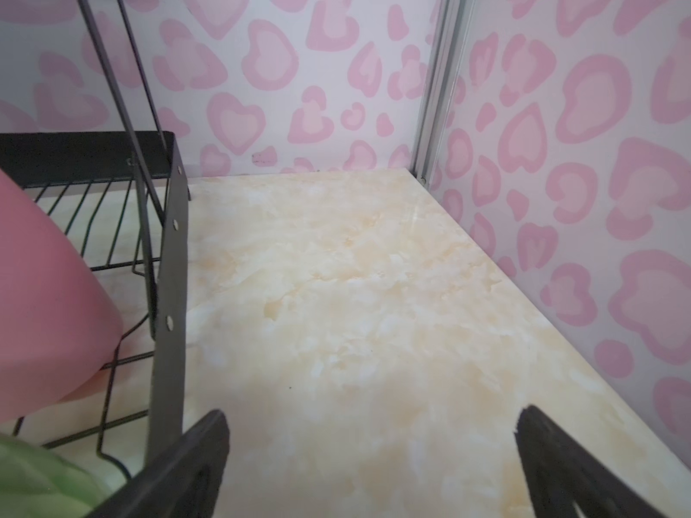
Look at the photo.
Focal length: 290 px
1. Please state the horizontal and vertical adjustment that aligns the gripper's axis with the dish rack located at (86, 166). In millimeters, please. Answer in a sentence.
The alignment correction needed for the dish rack located at (86, 166) in the gripper frame is 292 millimetres to the left and 34 millimetres up.
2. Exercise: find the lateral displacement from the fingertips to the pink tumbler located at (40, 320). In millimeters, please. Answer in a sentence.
It's 148 millimetres to the left.
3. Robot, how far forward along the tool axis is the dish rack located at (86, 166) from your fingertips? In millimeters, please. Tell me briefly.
Still 252 millimetres.
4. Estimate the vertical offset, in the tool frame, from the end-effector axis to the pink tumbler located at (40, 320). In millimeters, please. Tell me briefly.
Should be 6 millimetres up.
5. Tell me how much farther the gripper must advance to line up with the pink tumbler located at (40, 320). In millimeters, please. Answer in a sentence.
The pink tumbler located at (40, 320) is 46 millimetres ahead.
